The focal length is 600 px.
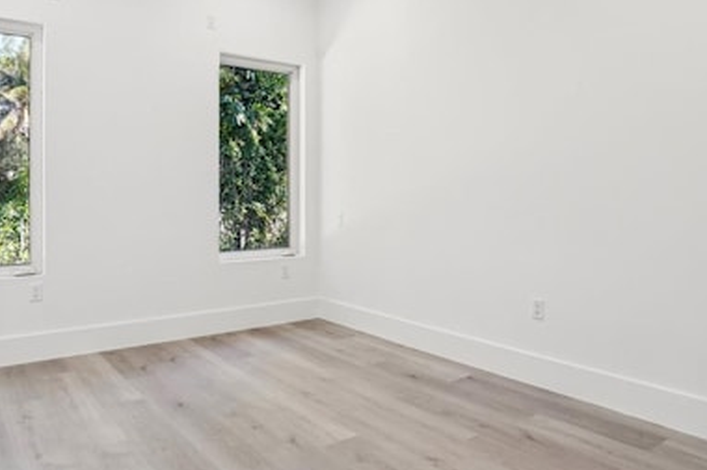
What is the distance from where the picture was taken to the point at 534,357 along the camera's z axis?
3427mm

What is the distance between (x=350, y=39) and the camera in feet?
15.4

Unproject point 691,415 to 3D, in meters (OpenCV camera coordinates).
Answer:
(1.52, 0.80, 2.77)

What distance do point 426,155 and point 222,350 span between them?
1923 millimetres

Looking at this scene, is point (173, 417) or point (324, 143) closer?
point (173, 417)

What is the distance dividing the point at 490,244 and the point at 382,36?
5.94 ft

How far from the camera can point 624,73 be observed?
292 centimetres

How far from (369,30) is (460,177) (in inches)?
58.9

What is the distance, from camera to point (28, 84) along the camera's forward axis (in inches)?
150

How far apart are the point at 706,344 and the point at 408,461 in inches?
56.2

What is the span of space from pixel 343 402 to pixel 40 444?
139 cm

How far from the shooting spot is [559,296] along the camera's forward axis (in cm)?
330

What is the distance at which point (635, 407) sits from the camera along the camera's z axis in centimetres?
298

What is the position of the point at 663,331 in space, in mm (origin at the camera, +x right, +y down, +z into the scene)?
(1456, 446, 2863)

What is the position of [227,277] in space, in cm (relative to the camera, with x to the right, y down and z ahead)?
(-97, 32, 465)

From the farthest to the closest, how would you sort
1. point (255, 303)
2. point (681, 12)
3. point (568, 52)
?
point (255, 303) > point (568, 52) > point (681, 12)

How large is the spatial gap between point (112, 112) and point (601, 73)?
308 centimetres

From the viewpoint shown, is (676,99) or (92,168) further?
(92,168)

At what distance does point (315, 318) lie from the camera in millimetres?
5127

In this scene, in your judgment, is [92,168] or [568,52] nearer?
[568,52]

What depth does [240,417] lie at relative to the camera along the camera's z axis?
2.99 m

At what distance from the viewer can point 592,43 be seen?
303cm

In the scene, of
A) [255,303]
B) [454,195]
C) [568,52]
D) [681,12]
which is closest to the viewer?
[681,12]
